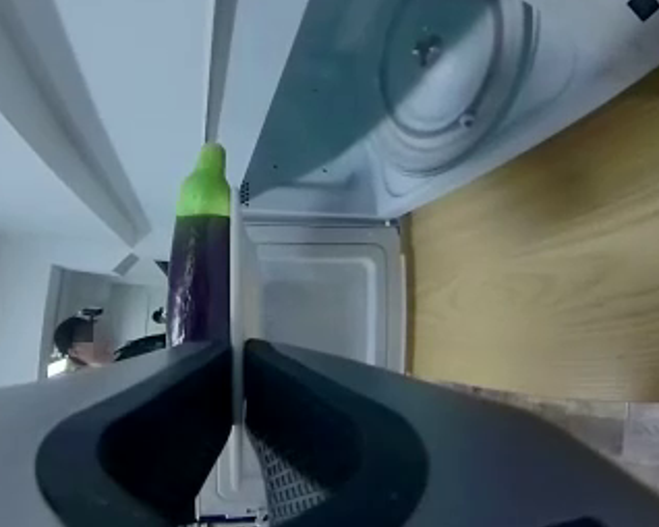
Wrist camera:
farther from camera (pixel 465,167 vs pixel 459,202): pixel 459,202
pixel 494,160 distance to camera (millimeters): 248
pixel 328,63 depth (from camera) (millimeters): 393
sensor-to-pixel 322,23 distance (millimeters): 339
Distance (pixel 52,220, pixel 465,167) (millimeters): 1933
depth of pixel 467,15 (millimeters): 214
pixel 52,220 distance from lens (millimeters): 1298
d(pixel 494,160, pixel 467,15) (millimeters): 124
